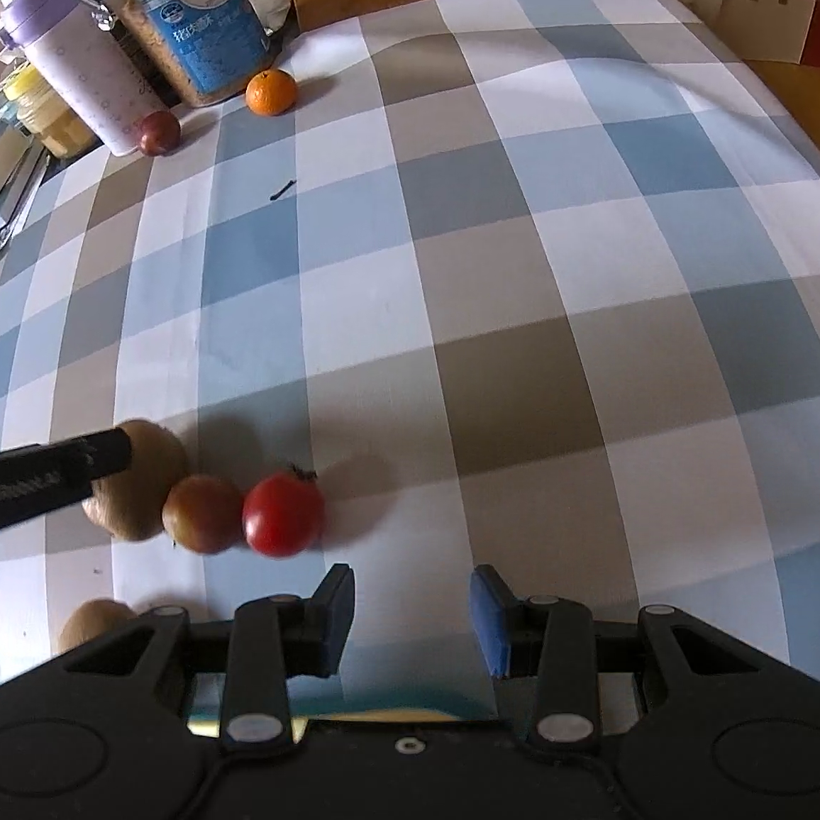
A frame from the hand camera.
Prompt: Listing them left to right as the camera sees them, which should I name first, the red tomato seen at <284, 515> or the kiwi seen at <143, 494>?
Response: The kiwi.

Prompt: If the arm picks up the red tomato seen at <284, 515> and sets it down on the kiwi seen at <143, 494>, is its sideways motion in the image leftward?
Response: Yes.

Prompt: Is it true that the brownish-red fruit seen at <201, 515> is anywhere but the left half of the image?
Response: No.

Prompt: Suppose the brownish-red fruit seen at <201, 515> gets nudged to the left in the picture; would it end up more centred?
Response: No.

